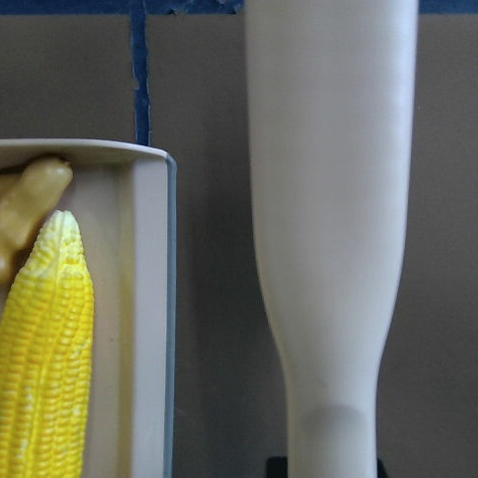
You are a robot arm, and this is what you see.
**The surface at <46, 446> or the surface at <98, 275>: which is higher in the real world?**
the surface at <46, 446>

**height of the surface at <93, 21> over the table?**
0.0 inches

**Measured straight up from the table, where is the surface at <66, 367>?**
3.5 inches

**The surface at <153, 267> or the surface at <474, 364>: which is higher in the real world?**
the surface at <153, 267>

